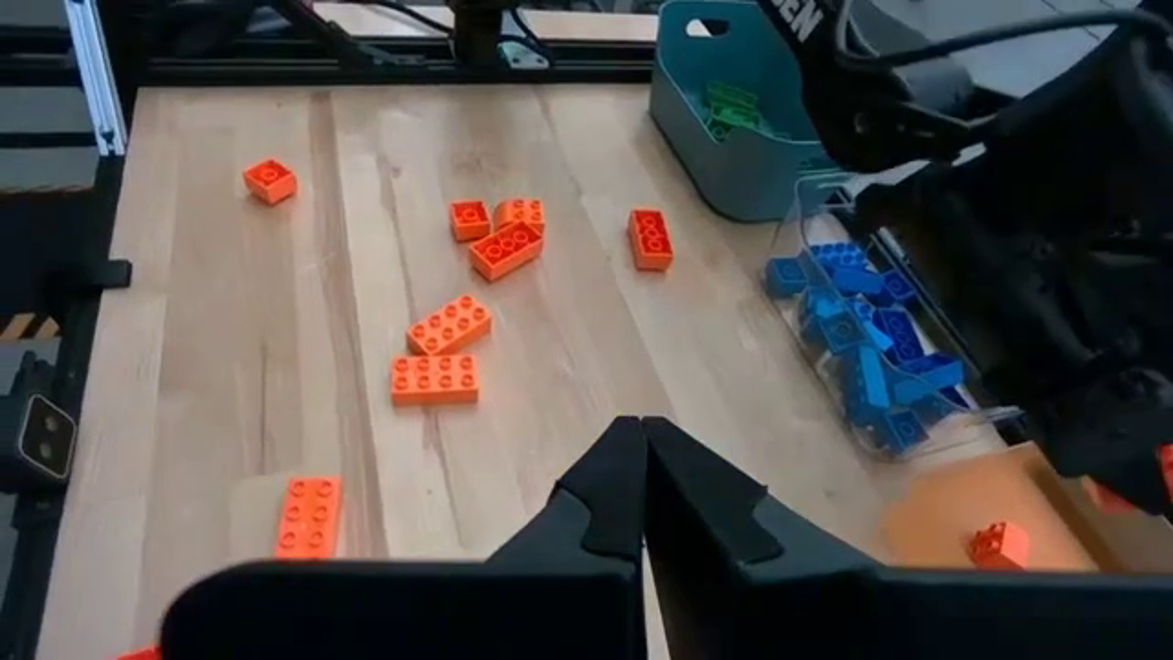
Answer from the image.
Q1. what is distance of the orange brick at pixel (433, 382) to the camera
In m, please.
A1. 0.448 metres.

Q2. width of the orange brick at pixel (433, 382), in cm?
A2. 3.6 centimetres.

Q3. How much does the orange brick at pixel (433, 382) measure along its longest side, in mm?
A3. 63 millimetres.

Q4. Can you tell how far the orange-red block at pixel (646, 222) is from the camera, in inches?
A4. 23.4 inches.

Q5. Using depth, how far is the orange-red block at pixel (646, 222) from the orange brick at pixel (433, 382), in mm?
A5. 270 millimetres.

